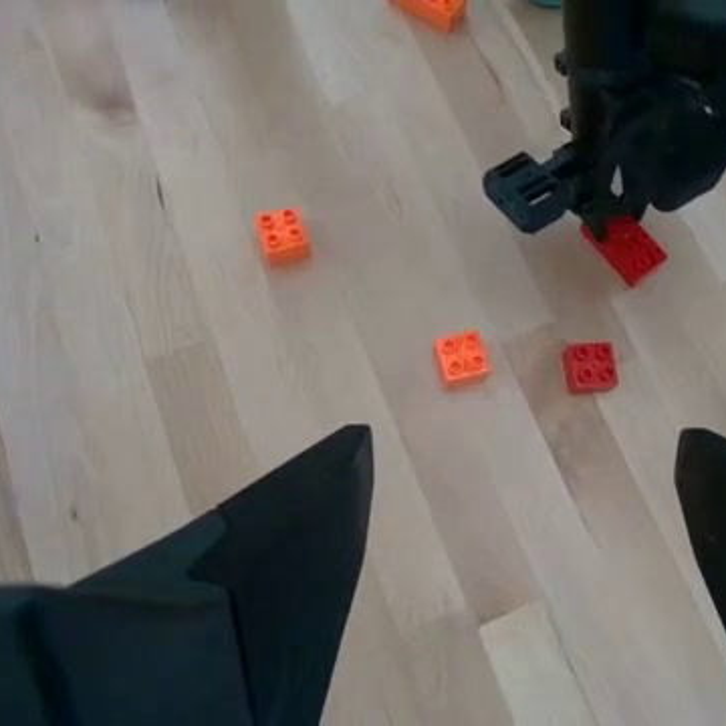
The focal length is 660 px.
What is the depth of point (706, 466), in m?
0.097
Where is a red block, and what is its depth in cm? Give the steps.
Pixel: (587, 355)
Edge pixels: (565, 368), (616, 368)
Apparent size = 616 - 565 = 51 px
Real size ≈ 3.5 cm
Depth = focal length × real size / apparent size = 660 × 3.5 / 51 = 45.3 cm
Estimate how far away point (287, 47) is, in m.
0.540
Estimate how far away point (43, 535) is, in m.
0.395
